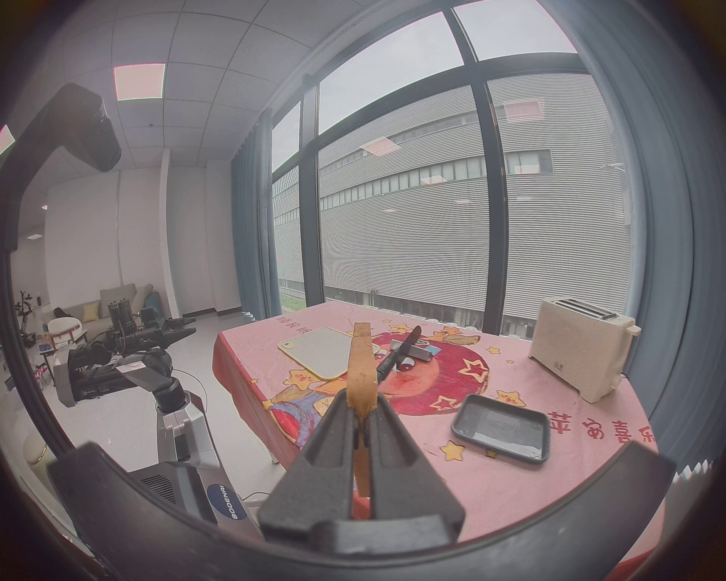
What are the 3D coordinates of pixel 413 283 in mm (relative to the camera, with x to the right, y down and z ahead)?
(326, -45, 1233)

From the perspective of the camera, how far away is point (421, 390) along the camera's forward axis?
0.367 m

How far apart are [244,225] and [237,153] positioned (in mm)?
1501

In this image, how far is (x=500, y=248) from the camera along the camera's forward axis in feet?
2.386

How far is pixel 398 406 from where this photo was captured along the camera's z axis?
329 mm

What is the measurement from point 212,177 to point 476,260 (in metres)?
4.165

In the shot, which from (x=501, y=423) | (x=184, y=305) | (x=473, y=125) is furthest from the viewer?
(x=184, y=305)

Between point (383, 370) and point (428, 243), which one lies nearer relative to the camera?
point (383, 370)

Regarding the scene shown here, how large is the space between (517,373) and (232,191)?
4081mm

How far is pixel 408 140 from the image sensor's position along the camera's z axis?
1.031 m

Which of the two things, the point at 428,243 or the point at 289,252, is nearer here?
the point at 428,243

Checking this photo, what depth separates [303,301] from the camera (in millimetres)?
2135

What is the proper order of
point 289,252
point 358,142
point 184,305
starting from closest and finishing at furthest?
point 358,142 < point 289,252 < point 184,305

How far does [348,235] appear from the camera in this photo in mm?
1557

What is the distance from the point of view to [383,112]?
104.5 centimetres

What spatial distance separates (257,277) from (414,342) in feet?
7.174

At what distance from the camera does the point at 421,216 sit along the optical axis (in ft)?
3.631

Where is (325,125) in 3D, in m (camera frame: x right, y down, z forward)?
(-0.333, -1.519, 1.480)

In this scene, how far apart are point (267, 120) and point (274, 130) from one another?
0.932ft

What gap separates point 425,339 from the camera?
1.921 ft

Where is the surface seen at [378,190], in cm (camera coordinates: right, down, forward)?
(11.5, -69.0, 126.8)

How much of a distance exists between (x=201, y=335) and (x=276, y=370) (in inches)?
112.36

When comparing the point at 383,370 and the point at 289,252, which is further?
the point at 289,252
